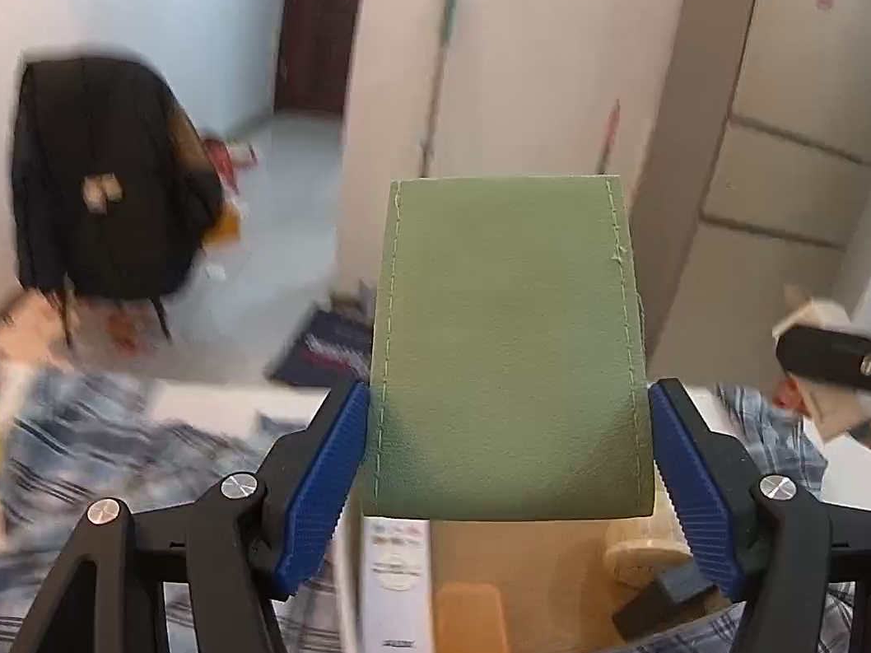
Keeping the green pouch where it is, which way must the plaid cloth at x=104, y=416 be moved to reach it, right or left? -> Right.
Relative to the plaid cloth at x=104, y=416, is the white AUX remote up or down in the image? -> Down.
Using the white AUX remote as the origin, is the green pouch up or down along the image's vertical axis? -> Up.
